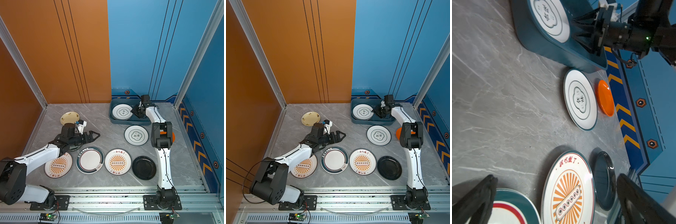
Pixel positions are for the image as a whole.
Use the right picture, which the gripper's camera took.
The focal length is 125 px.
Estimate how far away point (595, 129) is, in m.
0.444
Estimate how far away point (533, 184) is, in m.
0.226
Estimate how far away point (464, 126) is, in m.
0.168
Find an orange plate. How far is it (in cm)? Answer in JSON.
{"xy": [605, 98], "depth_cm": 55.3}
